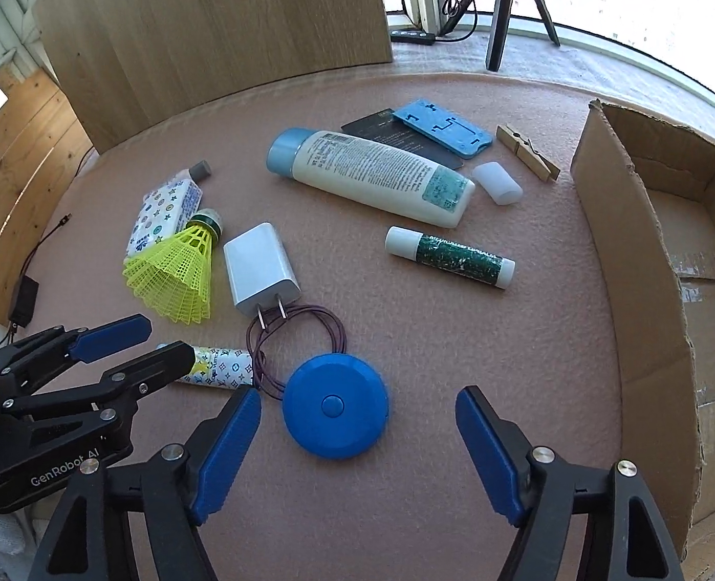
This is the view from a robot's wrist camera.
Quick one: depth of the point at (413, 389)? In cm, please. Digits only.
14.5

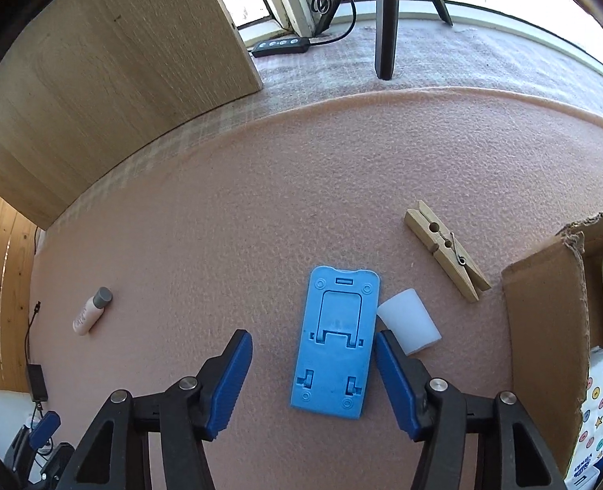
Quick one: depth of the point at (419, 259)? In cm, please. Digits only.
12.2

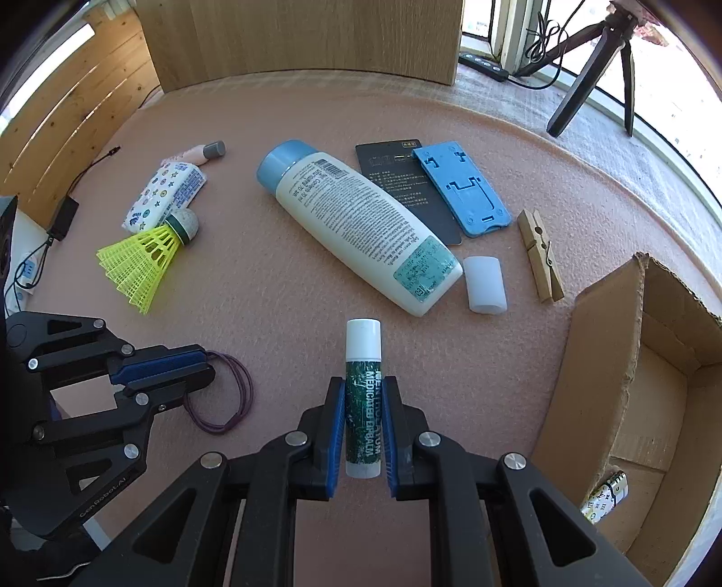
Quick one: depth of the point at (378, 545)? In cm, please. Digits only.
11.3

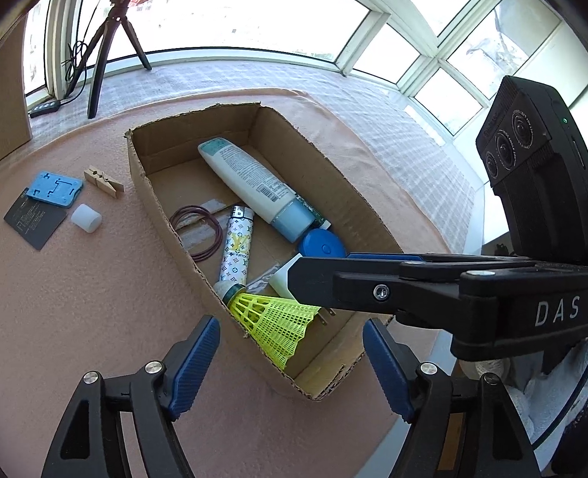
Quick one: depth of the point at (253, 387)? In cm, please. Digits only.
16.2

